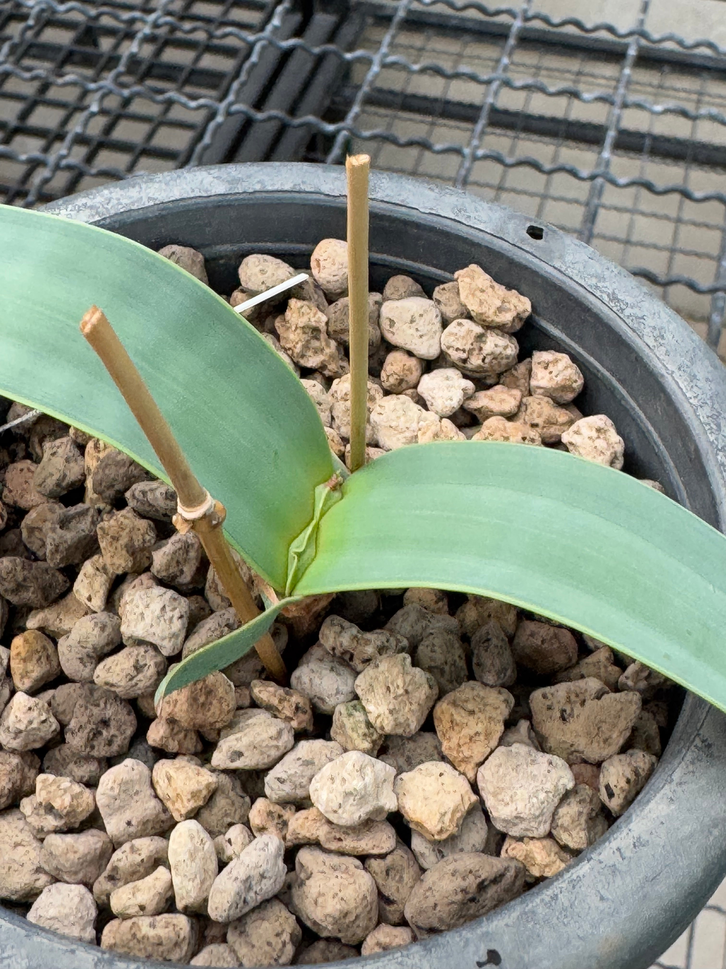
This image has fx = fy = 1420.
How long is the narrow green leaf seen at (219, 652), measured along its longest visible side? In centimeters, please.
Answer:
4
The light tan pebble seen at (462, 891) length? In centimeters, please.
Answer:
3
